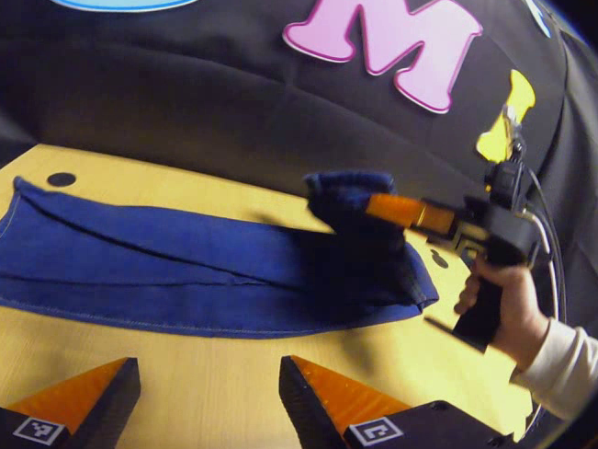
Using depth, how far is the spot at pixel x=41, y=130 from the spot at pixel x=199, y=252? 402 mm
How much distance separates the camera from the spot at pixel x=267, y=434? 214 mm
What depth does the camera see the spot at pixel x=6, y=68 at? 219 mm
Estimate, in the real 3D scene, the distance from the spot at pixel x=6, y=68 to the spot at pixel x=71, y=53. 125 mm
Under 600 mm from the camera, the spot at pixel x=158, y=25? yes
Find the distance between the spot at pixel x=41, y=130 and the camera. 350 mm
